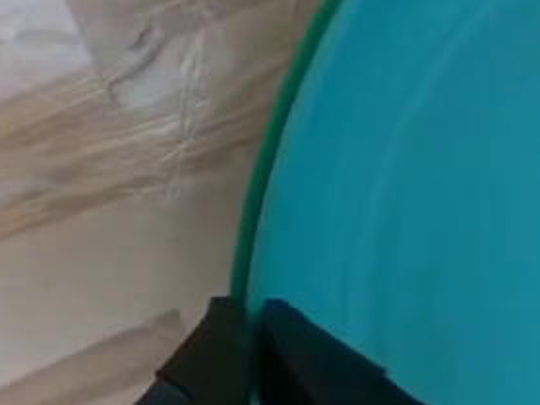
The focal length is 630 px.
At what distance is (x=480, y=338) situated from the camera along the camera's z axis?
0.146 m

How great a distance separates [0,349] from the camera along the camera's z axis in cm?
12.8

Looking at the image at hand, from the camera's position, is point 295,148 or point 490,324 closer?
point 295,148

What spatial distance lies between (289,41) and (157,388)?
0.097 meters

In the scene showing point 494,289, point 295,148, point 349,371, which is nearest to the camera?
point 349,371

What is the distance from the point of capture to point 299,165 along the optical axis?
12.2cm

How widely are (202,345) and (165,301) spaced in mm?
62

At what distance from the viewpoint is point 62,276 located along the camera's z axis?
132mm

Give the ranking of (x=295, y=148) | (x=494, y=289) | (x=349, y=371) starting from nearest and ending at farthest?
1. (x=349, y=371)
2. (x=295, y=148)
3. (x=494, y=289)

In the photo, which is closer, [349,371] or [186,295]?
[349,371]

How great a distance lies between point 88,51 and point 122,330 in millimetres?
61

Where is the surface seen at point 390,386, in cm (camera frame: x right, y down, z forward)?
(1.3, 2.1, 7.2)

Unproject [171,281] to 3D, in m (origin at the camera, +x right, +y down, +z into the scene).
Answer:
(-0.023, 0.018, 0.141)

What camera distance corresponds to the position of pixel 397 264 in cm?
13.6

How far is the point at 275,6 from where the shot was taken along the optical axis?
5.61 inches

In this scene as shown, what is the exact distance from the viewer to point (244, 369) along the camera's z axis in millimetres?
74

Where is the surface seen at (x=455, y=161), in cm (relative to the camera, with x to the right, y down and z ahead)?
(3.8, -0.8, 13.9)

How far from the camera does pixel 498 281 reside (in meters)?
0.147

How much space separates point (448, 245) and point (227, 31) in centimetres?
6.7

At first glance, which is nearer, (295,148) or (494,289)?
(295,148)

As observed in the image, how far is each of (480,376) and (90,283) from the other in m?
0.090

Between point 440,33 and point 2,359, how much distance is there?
11.4 centimetres

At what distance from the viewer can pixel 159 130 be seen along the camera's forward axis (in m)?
0.136
